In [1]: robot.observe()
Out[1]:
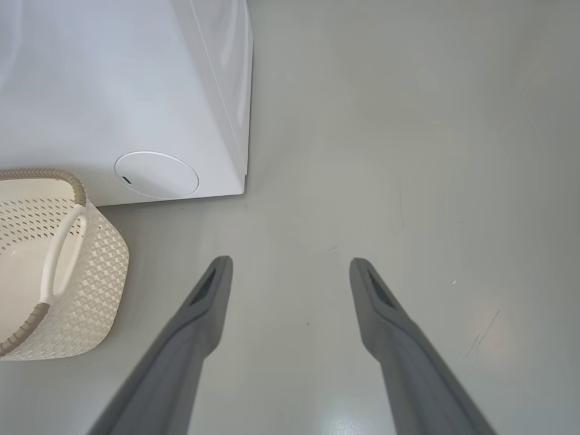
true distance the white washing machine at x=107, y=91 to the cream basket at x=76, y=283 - 20 cm
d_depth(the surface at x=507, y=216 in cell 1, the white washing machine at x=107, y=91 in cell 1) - 12 cm
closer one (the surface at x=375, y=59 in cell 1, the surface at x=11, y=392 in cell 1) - the surface at x=11, y=392 in cell 1
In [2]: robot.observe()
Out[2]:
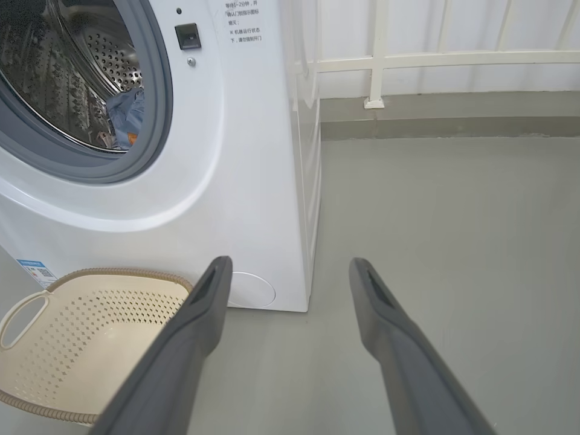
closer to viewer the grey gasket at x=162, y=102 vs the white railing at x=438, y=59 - the grey gasket
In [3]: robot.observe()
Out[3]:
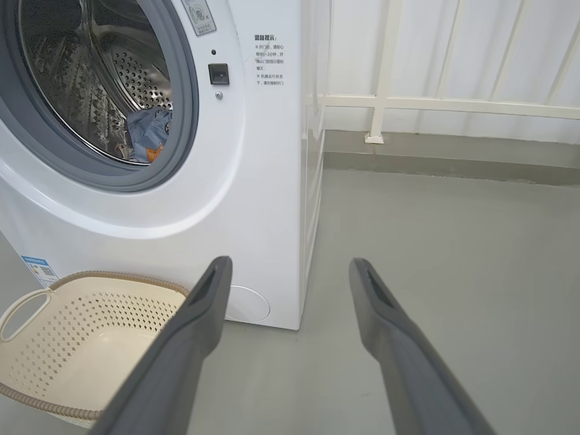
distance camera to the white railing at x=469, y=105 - 101 cm
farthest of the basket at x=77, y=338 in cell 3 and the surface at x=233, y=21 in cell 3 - the basket at x=77, y=338 in cell 3
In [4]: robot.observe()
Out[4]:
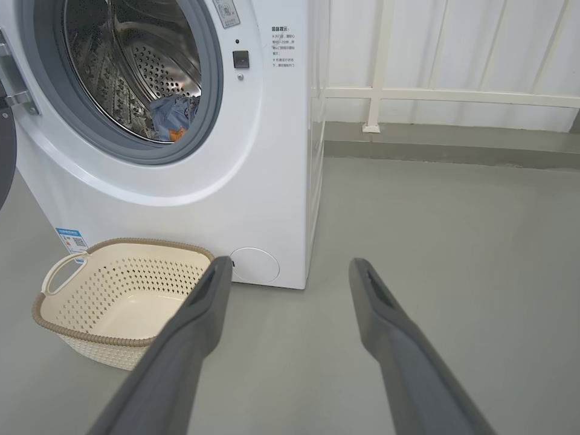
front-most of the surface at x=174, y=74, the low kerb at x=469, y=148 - the surface at x=174, y=74
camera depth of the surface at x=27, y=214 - 93 cm
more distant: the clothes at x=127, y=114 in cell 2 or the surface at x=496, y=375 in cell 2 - the clothes at x=127, y=114 in cell 2
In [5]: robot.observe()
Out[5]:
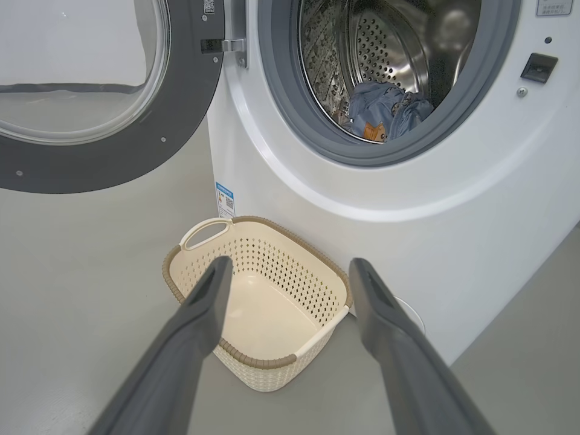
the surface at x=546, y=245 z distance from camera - 29 cm
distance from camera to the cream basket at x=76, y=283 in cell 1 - 30 cm
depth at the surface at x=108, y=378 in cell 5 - 43 cm
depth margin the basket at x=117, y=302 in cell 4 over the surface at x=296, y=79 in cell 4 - 23 cm
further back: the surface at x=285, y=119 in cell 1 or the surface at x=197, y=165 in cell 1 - the surface at x=285, y=119 in cell 1
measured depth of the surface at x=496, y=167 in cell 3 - 103 cm
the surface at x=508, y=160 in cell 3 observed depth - 102 cm
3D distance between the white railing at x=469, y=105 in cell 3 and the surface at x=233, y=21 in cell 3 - 100 cm
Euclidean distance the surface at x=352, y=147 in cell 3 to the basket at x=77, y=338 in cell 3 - 99 cm
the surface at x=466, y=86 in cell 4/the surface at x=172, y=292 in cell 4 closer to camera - the surface at x=172, y=292 in cell 4
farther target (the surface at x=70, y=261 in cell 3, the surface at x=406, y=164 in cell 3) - the surface at x=406, y=164 in cell 3
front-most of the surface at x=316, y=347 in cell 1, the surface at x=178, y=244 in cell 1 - the surface at x=316, y=347 in cell 1
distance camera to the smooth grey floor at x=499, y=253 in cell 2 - 60 cm
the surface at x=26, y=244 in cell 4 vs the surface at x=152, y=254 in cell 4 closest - the surface at x=152, y=254 in cell 4
